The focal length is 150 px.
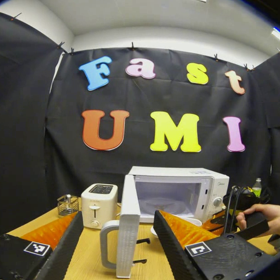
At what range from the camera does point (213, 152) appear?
90.7 cm

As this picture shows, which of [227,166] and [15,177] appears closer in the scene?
[15,177]

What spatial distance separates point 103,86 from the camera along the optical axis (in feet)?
3.214

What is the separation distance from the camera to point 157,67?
3.357ft

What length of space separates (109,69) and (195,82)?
0.676 meters

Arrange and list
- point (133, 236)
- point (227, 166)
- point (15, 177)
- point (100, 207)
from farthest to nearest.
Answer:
point (227, 166)
point (15, 177)
point (100, 207)
point (133, 236)

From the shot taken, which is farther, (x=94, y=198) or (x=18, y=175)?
(x=18, y=175)

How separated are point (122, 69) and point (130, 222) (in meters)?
1.141

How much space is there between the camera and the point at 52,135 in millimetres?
883

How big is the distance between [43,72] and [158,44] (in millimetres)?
1033

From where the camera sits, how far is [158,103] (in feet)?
3.231

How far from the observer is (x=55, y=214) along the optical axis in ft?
1.583

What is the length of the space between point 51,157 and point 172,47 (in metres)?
1.488

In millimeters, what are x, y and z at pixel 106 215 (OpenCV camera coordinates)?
(-112, 299, 435)

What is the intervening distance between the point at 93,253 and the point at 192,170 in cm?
57.7

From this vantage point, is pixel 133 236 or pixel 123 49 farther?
pixel 123 49

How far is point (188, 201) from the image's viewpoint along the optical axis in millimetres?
596

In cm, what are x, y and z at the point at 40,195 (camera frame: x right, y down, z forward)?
(-67.4, 41.9, 74.9)

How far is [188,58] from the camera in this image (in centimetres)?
104.5

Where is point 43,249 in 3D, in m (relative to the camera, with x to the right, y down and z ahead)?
(-0.057, 0.075, 0.048)

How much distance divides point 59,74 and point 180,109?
3.315 feet

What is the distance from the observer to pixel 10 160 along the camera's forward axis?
0.577 metres

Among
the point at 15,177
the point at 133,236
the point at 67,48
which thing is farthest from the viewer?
the point at 67,48
